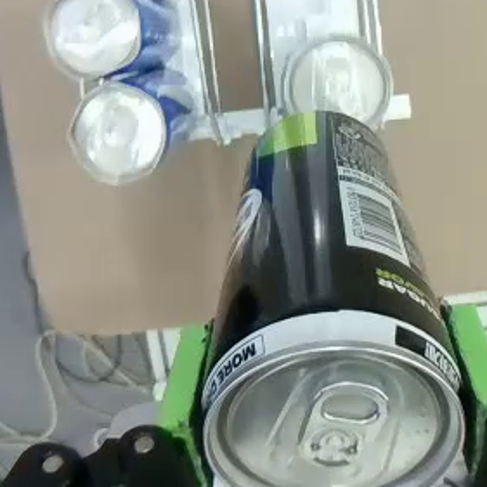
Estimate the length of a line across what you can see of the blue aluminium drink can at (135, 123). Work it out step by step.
Real size ~ 4.9 cm
Opposite edges: (99, 87), (165, 153)
Size in pixels = sqrt((165 - 99)**2 + (153 - 87)**2) = 93 px
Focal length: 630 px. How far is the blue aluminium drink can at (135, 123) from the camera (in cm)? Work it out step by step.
Distance from the camera = focal length * real size / size in pixels = 630 * 4.9 / 93 = 33.2 cm
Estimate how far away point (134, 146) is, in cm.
31.2
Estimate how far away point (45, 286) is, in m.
0.468
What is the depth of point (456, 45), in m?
0.451
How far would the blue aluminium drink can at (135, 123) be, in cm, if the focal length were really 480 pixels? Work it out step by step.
Distance from the camera = focal length * real size / size in pixels = 480 * 4.9 / 93 = 25.3 cm
